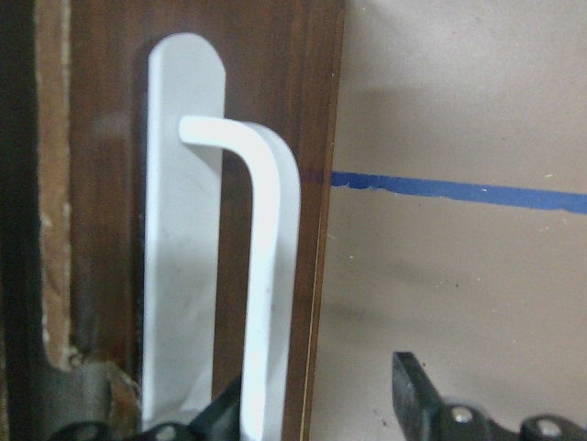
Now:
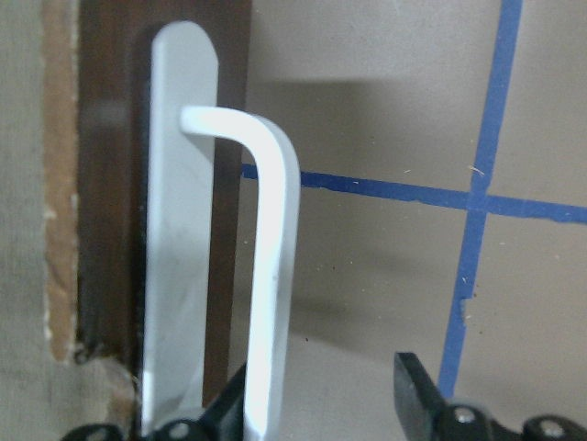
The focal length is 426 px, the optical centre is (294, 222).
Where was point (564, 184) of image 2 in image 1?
out of view
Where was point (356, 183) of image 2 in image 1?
[484, 191]
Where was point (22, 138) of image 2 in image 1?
hidden
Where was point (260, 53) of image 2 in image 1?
[368, 55]
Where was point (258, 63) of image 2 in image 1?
[366, 66]
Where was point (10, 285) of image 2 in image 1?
hidden
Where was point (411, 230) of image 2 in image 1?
[554, 243]
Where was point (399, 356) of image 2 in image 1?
on the gripper
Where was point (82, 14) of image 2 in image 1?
moved
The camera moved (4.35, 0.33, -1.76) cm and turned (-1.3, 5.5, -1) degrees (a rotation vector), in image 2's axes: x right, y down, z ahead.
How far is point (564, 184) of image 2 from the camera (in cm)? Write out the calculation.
In image 1: out of view, so can't triangulate
Depth by eye ≈ 21.4 cm
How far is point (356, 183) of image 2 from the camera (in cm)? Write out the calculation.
In image 1: (484, 191)
Lens distortion: small
Corrected for the turn = (484, 191) rotated by (1.3, -5.5, 1) degrees = (438, 185)
Parallax in x = 438 − 356 = 82 px
Pixels from centre = 438 − 294 = 144 px
Depth = (focal length × move right − pixels from centre × move ahead) ÷ parallax = (426 × 4.35 − 144 × (-1.76)) ÷ 82 = (1853.1 − (-253.44)) ÷ 82 = 2106.54 ÷ 82 = 25.7 cm
